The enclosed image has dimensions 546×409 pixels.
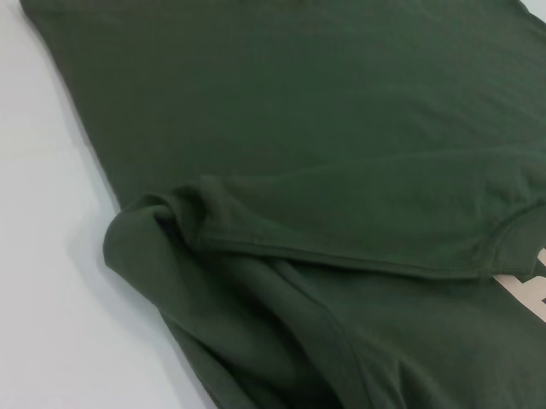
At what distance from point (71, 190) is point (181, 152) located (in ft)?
0.216

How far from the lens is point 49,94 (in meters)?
0.321

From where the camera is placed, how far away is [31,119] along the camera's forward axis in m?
0.301

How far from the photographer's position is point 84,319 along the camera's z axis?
0.224 metres

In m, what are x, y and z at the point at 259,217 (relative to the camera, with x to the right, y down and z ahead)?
(-0.004, 0.005, 0.261)

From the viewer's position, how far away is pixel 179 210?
25.2cm

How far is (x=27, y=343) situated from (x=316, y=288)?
128 millimetres

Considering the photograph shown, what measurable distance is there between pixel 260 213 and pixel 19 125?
149 mm

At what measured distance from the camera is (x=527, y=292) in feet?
0.921

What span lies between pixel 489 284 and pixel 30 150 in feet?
0.842

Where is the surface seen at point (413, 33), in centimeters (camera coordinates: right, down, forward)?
(13.1, -15.6, 47.0)

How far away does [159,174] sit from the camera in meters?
0.289

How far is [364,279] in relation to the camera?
0.261m

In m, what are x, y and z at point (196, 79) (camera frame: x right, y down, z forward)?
(-0.049, -0.088, 0.358)

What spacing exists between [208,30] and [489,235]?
0.255 meters

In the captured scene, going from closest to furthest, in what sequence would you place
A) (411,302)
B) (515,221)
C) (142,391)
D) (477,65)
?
(142,391) < (411,302) < (515,221) < (477,65)

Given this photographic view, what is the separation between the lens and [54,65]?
34.2cm

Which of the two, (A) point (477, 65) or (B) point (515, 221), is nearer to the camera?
(B) point (515, 221)

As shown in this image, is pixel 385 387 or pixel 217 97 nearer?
pixel 385 387

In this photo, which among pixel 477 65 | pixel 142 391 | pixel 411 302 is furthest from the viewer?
pixel 477 65

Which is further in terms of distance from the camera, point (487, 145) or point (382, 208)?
point (487, 145)

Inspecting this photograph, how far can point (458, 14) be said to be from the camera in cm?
51.6

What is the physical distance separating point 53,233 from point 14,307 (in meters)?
0.042
